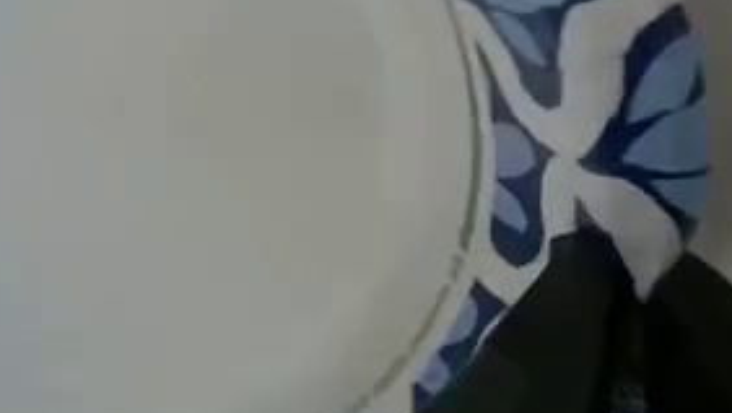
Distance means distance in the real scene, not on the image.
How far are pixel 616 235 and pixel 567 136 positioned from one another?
14 millimetres

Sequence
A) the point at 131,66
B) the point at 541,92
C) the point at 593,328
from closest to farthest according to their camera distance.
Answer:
1. the point at 593,328
2. the point at 541,92
3. the point at 131,66

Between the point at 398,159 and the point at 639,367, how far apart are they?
0.051 m

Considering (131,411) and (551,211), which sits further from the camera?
(131,411)

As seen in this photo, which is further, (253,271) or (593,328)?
(253,271)

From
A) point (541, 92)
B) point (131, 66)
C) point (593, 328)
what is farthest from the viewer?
point (131, 66)

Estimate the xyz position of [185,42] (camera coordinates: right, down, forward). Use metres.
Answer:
(-0.026, -0.025, 0.133)

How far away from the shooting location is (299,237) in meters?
0.140

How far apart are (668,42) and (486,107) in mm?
31

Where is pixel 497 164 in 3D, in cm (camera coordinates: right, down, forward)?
(1.8, -0.6, 11.7)

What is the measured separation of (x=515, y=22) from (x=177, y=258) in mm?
73

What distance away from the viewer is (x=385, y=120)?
0.414ft

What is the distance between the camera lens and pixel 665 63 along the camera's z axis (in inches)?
3.53

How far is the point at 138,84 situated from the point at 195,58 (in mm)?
11

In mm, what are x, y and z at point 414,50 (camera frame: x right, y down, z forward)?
(7, -22, 120)

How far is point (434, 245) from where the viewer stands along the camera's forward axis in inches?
5.14

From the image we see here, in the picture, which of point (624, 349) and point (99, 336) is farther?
point (99, 336)

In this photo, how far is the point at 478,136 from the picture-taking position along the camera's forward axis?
118mm

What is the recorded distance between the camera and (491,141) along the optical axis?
0.116 m

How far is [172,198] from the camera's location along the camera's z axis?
145 mm

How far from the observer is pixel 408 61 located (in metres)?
0.120

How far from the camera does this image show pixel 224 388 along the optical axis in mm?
157

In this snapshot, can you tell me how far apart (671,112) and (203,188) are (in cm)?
7.9
